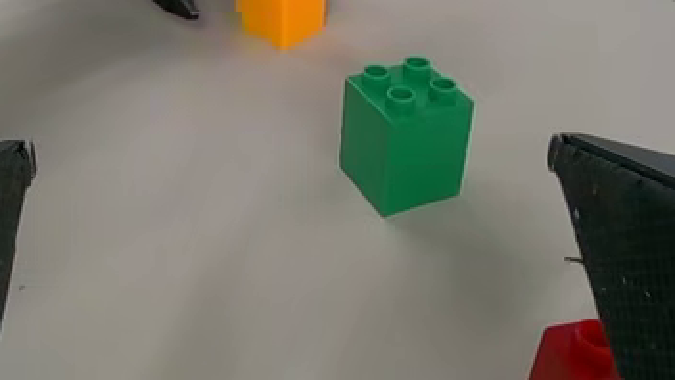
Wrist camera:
**Question:** For a two-finger grasp, how wide is the green cube?
(a) 4.3 centimetres (b) 2.6 centimetres
**Answer:** (a)

**Question:** Give the depth of the green cube relative to the camera.
(a) 24.3 centimetres (b) 34.9 centimetres (c) 16.9 centimetres (d) 50.2 centimetres
**Answer:** (a)

